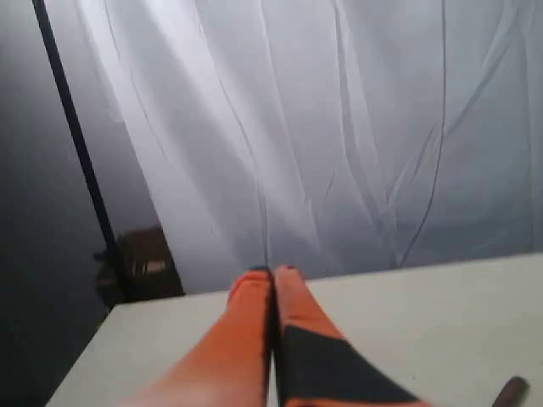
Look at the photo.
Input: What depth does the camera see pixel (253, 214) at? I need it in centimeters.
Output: About 83.2 cm.
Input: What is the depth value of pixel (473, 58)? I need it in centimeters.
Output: About 68.6 cm.
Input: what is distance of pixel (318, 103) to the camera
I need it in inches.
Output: About 29.0 in.
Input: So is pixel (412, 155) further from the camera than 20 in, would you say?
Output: Yes.
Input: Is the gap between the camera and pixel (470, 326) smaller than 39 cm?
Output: No.
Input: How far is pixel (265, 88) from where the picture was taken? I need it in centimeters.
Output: About 73.3 cm.
